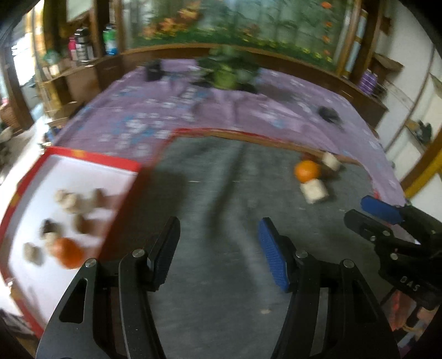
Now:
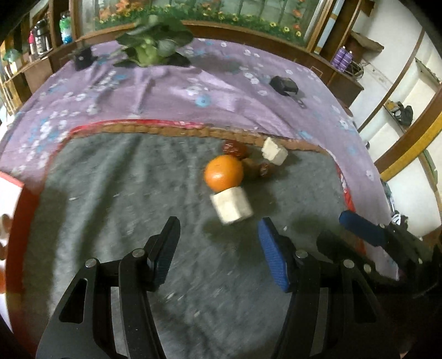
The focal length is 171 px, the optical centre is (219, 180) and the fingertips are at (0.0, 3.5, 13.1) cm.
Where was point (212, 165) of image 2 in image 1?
[299, 165]
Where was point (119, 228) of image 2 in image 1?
[243, 203]
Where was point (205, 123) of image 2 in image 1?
[288, 140]
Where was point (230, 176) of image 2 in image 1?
[313, 172]
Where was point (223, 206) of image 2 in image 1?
[310, 190]
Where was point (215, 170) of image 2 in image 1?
[303, 168]
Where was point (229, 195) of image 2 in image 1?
[315, 183]
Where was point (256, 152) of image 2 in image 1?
[320, 161]
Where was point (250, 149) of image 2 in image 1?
[317, 159]
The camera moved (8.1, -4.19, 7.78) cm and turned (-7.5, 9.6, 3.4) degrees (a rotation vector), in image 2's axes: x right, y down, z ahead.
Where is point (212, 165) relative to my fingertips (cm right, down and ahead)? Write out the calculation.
In image 1: (299, 165)
Lens distortion: too large to triangulate
Estimated depth ≈ 15.0 cm
Right of the camera = (x - centre x) * depth / focal length = (212 - 219) * 15.0 / 171 = -0.6 cm
Down from the camera = (y - centre y) * depth / focal length = (165 - 180) * 15.0 / 171 = -1.3 cm
Offset = (right, down, depth) - fingertips = (-0.6, -1.3, 15.0) - (0.0, 3.5, 13.1) = (-0.6, -4.8, 1.9) cm
If I closed now, would that point be between the fingertips? no
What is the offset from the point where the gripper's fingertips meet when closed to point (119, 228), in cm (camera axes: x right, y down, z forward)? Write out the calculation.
In image 1: (243, 203)
Lens distortion: too large to triangulate
Estimated depth ≈ 12.6 cm
Right of the camera ≈ -8.7 cm
Down from the camera ≈ 4.2 cm
Offset = (right, down, depth) - fingertips = (-8.7, 4.2, 12.6) - (0.0, 3.5, 13.1) = (-8.7, 0.7, -0.5) cm
If I closed now, would that point be between the fingertips? no
